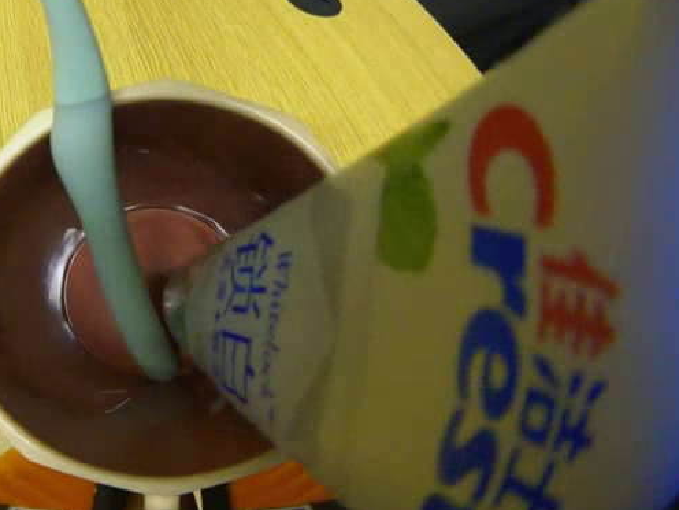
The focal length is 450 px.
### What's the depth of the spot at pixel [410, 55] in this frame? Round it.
The spot at pixel [410, 55] sits 40 centimeters from the camera.

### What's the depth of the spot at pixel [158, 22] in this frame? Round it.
The spot at pixel [158, 22] sits 28 centimeters from the camera.

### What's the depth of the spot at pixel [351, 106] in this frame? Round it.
The spot at pixel [351, 106] sits 35 centimeters from the camera.

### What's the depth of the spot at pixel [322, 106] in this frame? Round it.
The spot at pixel [322, 106] sits 34 centimeters from the camera.

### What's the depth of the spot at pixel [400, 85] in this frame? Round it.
The spot at pixel [400, 85] sits 38 centimeters from the camera.

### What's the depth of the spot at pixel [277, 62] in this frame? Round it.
The spot at pixel [277, 62] sits 32 centimeters from the camera.

